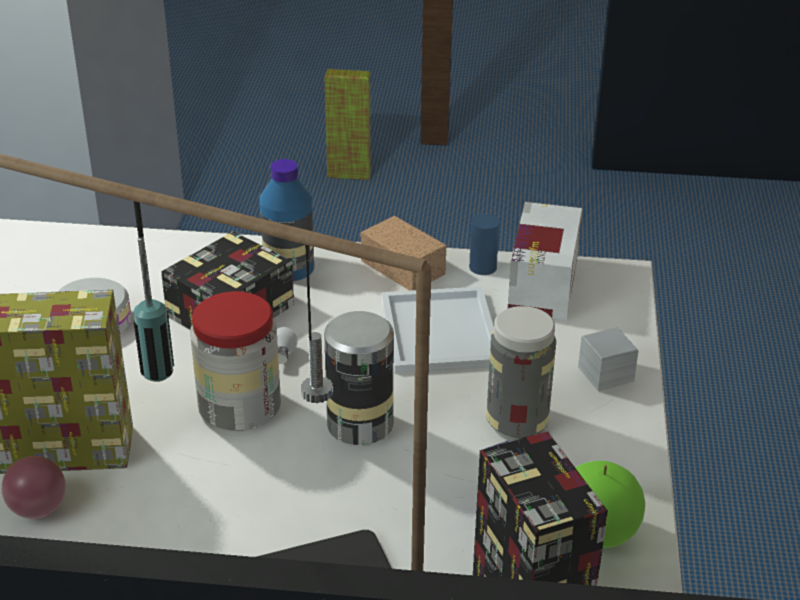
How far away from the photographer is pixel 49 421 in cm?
120.8

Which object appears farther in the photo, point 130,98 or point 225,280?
point 130,98

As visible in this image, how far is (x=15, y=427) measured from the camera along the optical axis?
120.9 centimetres

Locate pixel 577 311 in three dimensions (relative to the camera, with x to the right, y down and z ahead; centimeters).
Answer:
(20.0, 1.3, 146.5)

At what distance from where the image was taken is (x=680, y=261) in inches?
113.08

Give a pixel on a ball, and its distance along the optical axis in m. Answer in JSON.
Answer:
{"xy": [33, 487], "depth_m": 1.159}

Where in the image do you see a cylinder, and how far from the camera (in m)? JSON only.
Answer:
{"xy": [484, 244], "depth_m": 1.498}

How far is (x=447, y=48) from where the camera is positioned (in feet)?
10.298

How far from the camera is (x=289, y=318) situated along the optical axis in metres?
1.450

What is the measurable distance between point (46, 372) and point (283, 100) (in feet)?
7.863

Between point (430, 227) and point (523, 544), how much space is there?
203.3cm

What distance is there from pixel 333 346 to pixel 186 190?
77.45 inches

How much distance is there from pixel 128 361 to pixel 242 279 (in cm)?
14.9

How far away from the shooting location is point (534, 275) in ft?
4.673

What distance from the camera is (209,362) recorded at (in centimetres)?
124.4

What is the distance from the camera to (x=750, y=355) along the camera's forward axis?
8.522 ft

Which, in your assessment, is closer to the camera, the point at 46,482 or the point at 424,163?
the point at 46,482

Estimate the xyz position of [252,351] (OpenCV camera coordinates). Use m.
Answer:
(-0.140, 0.049, 1.239)

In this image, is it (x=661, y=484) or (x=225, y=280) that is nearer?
(x=661, y=484)
